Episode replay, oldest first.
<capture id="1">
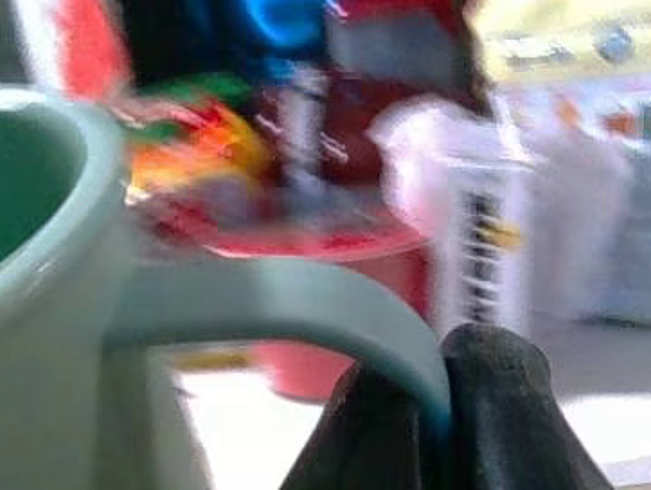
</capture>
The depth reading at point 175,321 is 7cm.
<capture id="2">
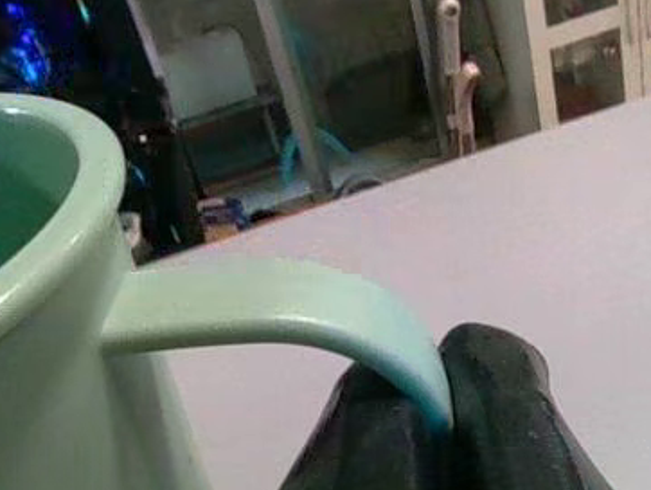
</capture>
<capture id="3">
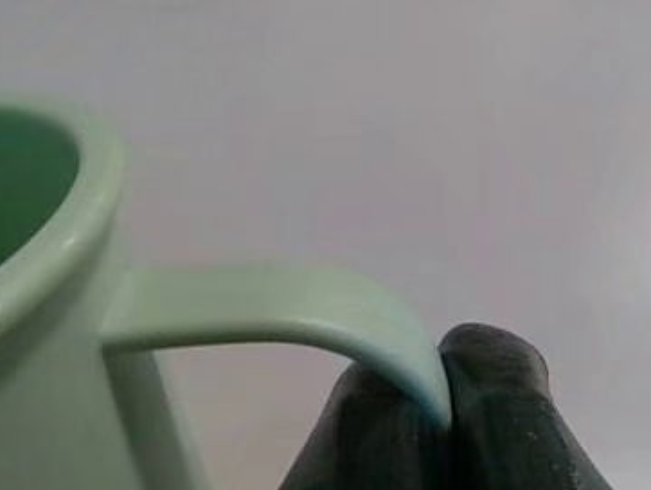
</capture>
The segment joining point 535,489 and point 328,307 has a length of 3cm.
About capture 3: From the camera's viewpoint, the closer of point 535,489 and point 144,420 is point 535,489.
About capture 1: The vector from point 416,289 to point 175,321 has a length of 29cm.
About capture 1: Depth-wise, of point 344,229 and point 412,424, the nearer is point 412,424.
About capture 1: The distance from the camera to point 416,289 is 36cm.
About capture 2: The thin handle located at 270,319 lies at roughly 8cm from the camera.
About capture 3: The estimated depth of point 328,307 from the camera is 8cm.
